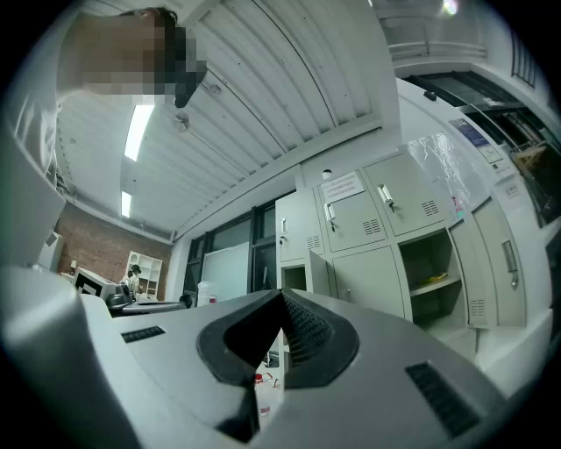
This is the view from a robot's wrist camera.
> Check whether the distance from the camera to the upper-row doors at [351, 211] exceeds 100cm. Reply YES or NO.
NO
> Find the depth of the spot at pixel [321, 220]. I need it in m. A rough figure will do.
~0.69m
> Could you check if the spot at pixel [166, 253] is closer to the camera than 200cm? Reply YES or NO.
NO
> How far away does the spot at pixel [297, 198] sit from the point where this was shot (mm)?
~842mm
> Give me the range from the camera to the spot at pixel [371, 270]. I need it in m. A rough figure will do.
~0.47m
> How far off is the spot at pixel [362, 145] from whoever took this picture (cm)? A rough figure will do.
~120cm
